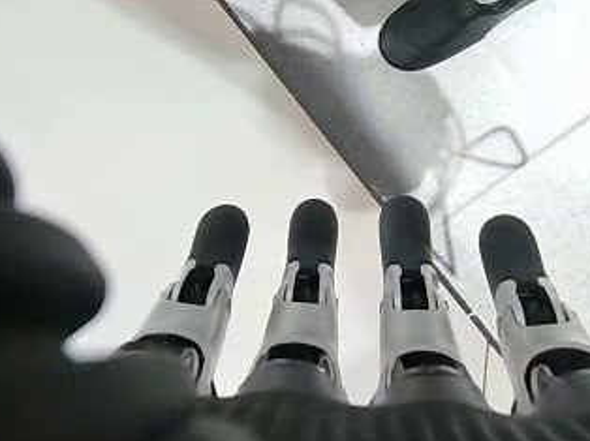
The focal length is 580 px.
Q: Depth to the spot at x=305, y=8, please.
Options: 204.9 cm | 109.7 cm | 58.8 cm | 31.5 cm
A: 58.8 cm
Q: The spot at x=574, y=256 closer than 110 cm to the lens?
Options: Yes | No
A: Yes
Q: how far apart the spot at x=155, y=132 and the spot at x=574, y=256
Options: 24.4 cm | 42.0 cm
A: 42.0 cm
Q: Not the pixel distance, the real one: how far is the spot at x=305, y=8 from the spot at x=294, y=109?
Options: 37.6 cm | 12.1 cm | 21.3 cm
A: 12.1 cm
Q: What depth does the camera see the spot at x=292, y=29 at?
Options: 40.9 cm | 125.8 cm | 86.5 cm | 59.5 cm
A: 59.5 cm
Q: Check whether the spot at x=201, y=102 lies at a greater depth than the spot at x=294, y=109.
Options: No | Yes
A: No
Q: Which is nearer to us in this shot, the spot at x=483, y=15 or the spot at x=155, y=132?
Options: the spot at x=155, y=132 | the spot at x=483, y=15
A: the spot at x=155, y=132
